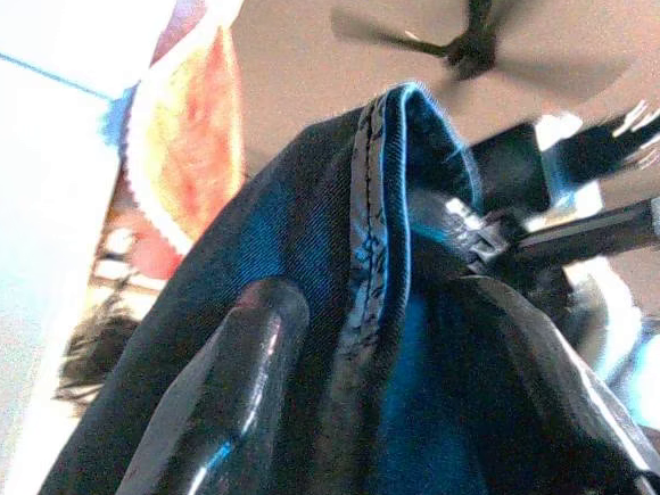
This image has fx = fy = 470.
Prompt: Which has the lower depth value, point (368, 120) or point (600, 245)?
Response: point (368, 120)

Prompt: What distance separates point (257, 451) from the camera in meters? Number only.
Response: 0.06

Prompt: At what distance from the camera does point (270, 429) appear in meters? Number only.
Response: 0.07

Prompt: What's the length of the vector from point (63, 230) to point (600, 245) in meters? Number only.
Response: 0.30

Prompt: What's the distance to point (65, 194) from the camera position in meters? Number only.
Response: 0.30

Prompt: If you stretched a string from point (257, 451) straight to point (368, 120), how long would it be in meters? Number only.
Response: 0.08

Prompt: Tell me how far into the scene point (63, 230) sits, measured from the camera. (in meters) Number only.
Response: 0.30

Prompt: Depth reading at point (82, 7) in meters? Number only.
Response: 0.30

